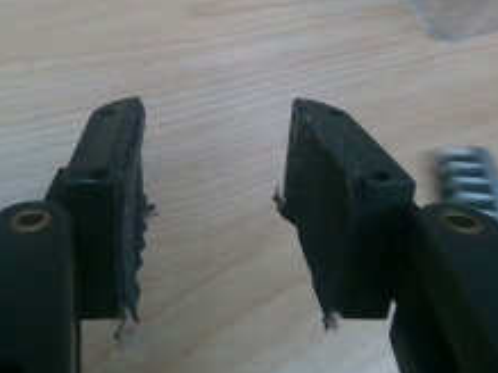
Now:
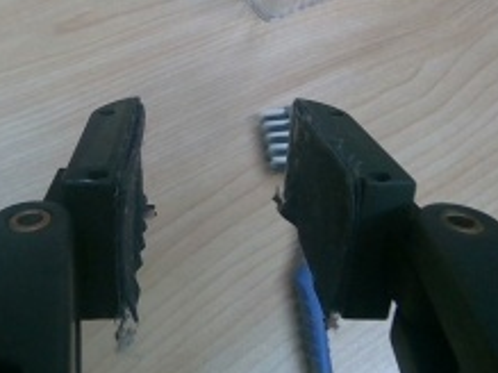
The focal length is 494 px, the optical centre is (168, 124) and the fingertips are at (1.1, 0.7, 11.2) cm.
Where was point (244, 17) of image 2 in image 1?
[413, 32]
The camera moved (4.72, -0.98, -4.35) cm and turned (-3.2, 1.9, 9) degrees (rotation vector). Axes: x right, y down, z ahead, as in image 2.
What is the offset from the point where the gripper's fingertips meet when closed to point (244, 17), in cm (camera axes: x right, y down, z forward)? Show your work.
In image 1: (413, 32)
Lens distortion: small
With the camera's turn undone = (413, 32) rotated by (3.2, -1.9, -9) degrees = (377, -31)
Disparity in x = 377 - 244 = 133 px
Pixels from centre = 377 - 168 = 209 px
Depth = (focal length * move right - pixels from centre * move ahead) / disparity = (494 * 4.72 - 209 * (-4.35)) / 133 = (2331.68 - (-909.15)) / 133 = 3240.83 / 133 = 24.4 cm
Right of the camera = (x - centre x) * depth / focal length = (244 - 168) * 24.4 / 494 = 3.8 cm
Down from the camera = (y - centre y) * depth / focal length = (17 - 124) * 24.4 / 494 = -5.3 cm
From the fingertips = (right, down, depth) - fingertips = (3.8, -5.3, 24.4) - (1.1, 0.7, 11.2) = (2.7, -6.0, 13.2) cm
Would closing now pinch that exact spot? no
